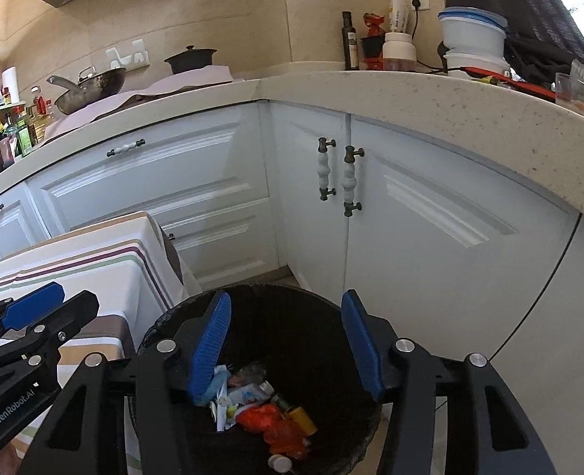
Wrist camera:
[request] please estimate depth for the black-lined trash bin at (253, 309)
[millimeters] Roughly is fine. Format: JSON
[reply] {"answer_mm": 346}
[request] Not the pixel distance, the real one: how far is the striped cloth at (76, 272) from the black-lined trash bin at (253, 309) (millimeters)? Roughly is fine. Format: JSON
[reply] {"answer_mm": 265}
[request] Work out how far the striped cloth at (76, 272) is from the camera's viewpoint. [millimeters] Roughly is fine. Format: JSON
[reply] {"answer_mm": 270}
